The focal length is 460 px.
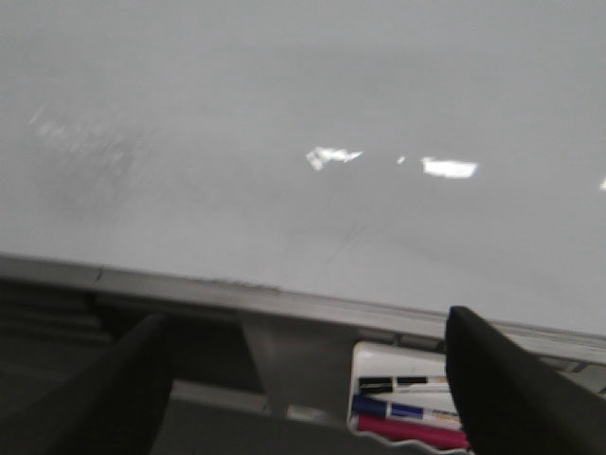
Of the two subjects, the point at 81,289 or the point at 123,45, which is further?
the point at 81,289

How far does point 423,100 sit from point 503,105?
0.148 ft

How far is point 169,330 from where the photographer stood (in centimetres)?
10.6

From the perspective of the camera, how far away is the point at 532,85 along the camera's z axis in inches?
10.50

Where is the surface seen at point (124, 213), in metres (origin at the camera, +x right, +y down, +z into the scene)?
(-0.129, -0.003, 0.329)

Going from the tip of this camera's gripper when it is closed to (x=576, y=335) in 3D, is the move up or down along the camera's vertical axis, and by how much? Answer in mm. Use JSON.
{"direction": "down", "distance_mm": 43}

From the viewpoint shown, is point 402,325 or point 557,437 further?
point 402,325

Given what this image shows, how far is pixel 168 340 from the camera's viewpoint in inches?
4.14

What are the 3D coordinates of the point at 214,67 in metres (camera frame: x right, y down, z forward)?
(-0.058, -0.095, 0.295)

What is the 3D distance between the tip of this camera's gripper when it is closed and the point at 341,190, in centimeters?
19.0

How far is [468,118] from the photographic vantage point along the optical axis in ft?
0.907

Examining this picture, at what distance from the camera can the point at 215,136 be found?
0.305 metres

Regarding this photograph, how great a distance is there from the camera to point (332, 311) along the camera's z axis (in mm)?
317

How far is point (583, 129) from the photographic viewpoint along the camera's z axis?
268 mm

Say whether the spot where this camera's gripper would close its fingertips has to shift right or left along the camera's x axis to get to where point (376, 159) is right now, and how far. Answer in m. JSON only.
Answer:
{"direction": "right", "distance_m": 0.043}

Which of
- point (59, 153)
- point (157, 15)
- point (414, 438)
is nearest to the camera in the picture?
point (157, 15)

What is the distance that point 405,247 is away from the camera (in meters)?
0.302

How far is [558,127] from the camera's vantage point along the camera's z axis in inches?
10.61

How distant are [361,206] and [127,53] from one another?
180 mm

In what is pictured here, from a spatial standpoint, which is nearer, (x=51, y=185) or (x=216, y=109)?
(x=216, y=109)

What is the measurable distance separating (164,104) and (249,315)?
15.6 cm

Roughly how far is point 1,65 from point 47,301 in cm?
24.7

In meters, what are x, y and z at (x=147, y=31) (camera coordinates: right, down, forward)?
(-0.101, -0.118, 0.296)

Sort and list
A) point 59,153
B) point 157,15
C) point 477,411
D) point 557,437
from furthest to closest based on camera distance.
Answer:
point 59,153 → point 157,15 → point 477,411 → point 557,437

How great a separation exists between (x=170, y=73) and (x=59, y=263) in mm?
166

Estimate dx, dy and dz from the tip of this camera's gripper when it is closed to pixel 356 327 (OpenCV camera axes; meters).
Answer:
(0.033, 0.043, 0.199)

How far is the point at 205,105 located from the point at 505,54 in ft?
0.599
